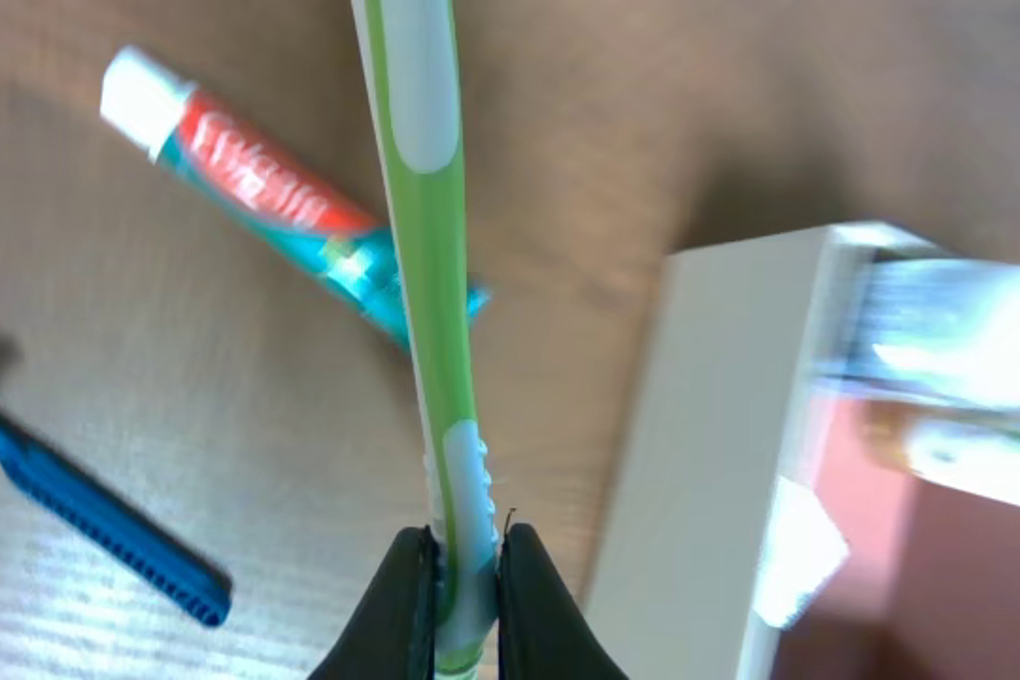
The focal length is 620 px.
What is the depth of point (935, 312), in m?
0.184
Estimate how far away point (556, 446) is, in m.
0.262
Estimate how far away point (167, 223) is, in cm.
21.1
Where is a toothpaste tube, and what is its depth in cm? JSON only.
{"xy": [155, 104], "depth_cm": 19.2}
